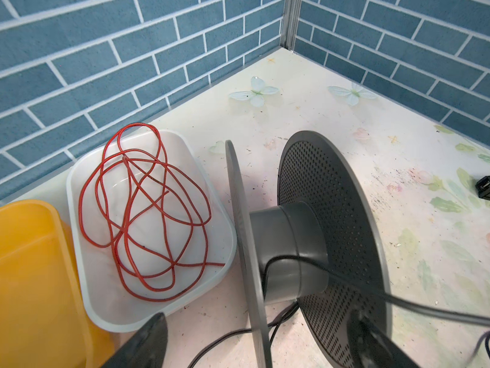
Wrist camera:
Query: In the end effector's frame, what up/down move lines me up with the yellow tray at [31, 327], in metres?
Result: It's 0.145 metres down in the gripper's frame.
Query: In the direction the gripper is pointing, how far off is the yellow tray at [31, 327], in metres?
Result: Around 0.097 metres forward.
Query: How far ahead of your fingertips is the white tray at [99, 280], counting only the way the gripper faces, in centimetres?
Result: About 11.1 centimetres along the axis.
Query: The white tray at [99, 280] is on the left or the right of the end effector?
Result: Left, that's it.
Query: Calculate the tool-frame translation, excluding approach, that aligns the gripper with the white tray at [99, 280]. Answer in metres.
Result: Shift 0.174 metres left and 0.090 metres down.
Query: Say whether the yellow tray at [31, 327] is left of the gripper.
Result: yes
